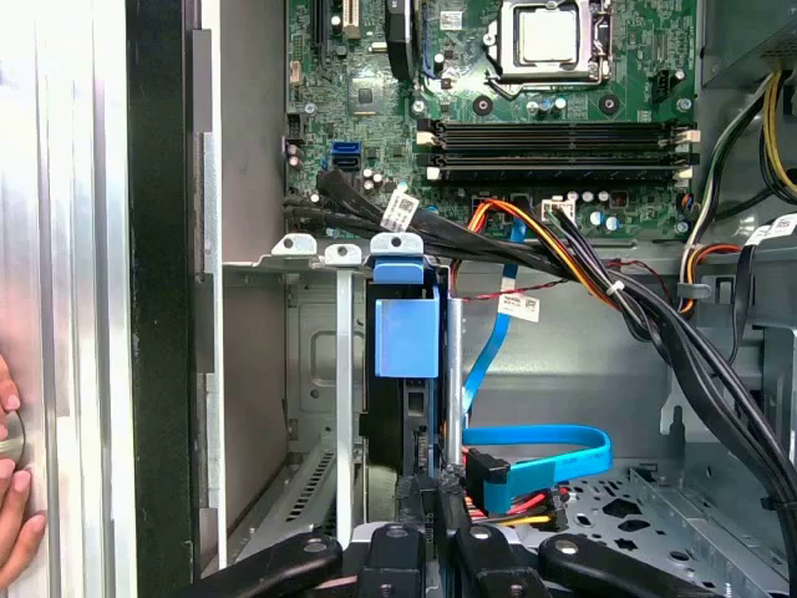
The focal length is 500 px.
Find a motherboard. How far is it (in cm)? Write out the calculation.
Location: (452, 102)
Edge pixels: (288, 120), (691, 120)
Apparent size = 691 − 288 = 403 px
Real size ≈ 23.9 cm
Depth = focal length × real size ÷ apparent size = 500 × 23.9 ÷ 403 = 29.7 cm
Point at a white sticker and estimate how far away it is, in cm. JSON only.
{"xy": [518, 305], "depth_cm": 26.0}
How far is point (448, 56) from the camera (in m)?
0.294
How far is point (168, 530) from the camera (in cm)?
15.4
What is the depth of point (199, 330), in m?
0.155
